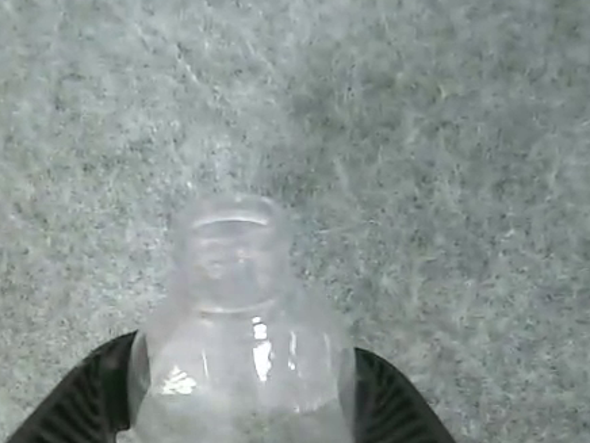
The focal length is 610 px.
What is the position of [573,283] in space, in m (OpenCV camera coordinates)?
(0.085, 0.019, 0.191)

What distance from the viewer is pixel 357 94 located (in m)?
0.186

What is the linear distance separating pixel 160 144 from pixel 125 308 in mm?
52

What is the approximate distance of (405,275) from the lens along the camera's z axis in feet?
0.620

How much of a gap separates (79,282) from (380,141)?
0.336ft

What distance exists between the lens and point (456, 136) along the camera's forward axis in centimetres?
18.8

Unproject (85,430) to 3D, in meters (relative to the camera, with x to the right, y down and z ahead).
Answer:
(-0.035, 0.035, 0.099)

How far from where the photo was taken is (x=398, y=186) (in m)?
0.188

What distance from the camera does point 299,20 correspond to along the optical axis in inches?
7.30

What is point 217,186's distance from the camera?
18.7 centimetres

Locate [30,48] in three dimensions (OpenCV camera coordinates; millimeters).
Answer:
(-79, -52, 184)

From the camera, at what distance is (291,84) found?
0.186m

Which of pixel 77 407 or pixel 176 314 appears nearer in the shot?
pixel 77 407

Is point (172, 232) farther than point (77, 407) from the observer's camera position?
Yes

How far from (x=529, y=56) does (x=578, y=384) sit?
10.1 cm

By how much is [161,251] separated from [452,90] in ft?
0.329

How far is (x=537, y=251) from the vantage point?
19.0cm

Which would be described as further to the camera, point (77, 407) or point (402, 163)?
point (402, 163)

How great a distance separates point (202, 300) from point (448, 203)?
8.0 cm

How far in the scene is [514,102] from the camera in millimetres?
188

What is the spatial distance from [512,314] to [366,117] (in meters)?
0.076
